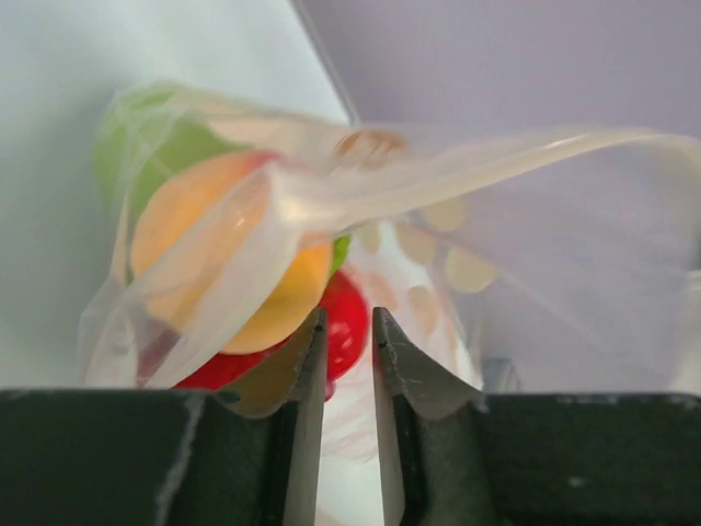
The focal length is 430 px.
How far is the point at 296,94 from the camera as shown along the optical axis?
356 mm

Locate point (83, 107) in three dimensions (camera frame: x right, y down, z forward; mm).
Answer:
(-139, -79, 219)

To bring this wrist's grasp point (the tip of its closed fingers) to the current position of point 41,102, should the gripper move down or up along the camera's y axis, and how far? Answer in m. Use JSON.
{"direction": "up", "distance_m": 0.094}

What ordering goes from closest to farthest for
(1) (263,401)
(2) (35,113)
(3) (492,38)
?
(1) (263,401) → (2) (35,113) → (3) (492,38)

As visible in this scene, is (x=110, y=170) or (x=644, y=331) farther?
(x=644, y=331)

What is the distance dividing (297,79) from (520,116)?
23.5 cm

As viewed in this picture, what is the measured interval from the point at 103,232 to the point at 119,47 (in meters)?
0.106

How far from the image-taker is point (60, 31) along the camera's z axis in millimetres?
216

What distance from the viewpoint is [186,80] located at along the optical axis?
0.269 metres

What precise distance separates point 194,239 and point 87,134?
0.125 meters

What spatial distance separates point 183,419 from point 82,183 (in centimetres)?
22.5

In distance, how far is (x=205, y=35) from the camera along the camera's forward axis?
0.942 feet

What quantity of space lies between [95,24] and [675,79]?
44.3 centimetres

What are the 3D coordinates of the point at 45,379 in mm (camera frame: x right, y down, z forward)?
(-142, 55, 195)

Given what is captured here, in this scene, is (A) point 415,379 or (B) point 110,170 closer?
(A) point 415,379

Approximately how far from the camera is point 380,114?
0.499m

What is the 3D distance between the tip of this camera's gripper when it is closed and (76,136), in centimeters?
17.2

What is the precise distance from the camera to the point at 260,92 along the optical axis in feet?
1.053

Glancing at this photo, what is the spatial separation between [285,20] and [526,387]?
57.0cm

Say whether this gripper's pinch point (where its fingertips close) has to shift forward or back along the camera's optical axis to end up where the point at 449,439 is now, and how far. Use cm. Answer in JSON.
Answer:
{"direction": "back", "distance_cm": 11.1}

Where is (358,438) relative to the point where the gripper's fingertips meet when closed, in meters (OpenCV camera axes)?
(0.007, 0.132, 0.206)

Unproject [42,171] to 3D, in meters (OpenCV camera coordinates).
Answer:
(-0.148, -0.042, 0.202)

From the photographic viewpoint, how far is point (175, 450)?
0.031m

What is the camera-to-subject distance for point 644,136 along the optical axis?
0.403 meters

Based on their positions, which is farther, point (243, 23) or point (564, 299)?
point (564, 299)

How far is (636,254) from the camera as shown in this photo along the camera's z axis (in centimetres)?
47.1

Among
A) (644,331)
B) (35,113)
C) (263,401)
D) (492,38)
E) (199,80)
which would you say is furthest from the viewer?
(644,331)
